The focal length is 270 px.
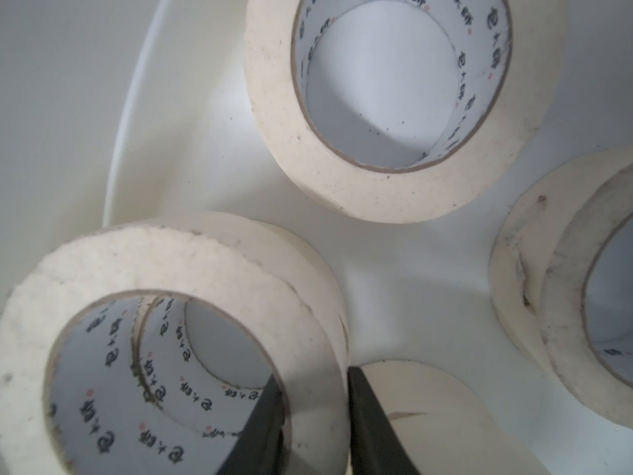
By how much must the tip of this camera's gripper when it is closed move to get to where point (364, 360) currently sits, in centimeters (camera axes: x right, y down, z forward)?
(2.6, 1.7, 5.9)

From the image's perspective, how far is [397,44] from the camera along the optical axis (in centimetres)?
13.0

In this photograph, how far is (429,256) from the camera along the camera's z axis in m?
0.14

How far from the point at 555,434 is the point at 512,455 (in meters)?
0.09

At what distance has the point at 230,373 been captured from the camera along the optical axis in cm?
16.0

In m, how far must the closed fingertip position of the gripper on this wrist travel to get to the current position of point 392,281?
0.07

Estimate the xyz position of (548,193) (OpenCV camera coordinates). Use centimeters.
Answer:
(10.6, -1.9, 12.0)

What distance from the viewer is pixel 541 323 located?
11.1 cm

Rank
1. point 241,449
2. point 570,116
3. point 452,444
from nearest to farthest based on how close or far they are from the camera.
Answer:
point 241,449
point 452,444
point 570,116

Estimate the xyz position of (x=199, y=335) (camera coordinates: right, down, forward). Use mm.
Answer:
(-69, 54, 159)

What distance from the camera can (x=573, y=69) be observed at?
12.8cm

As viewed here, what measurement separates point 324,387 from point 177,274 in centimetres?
5.0

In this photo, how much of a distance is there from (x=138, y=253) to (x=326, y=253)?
0.09 metres

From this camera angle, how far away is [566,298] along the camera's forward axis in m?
0.11

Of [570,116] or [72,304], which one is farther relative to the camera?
[570,116]

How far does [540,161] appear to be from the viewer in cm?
13.4

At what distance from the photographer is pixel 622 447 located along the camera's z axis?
0.15 m

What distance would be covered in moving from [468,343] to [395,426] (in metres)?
0.07

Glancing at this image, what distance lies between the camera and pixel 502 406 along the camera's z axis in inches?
6.09

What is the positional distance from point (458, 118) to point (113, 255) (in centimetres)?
14.4

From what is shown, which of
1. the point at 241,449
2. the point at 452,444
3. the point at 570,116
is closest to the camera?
the point at 241,449

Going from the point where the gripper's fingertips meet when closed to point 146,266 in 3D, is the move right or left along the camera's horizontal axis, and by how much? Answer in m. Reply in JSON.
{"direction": "left", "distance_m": 0.047}

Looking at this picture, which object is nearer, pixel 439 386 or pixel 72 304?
pixel 72 304

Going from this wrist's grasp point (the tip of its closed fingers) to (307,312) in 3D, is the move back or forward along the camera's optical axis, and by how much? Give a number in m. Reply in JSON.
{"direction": "back", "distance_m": 0.024}

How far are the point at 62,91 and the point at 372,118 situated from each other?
162 millimetres

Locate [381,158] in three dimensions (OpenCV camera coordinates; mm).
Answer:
(34, -38, 138)

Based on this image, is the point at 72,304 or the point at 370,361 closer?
the point at 72,304
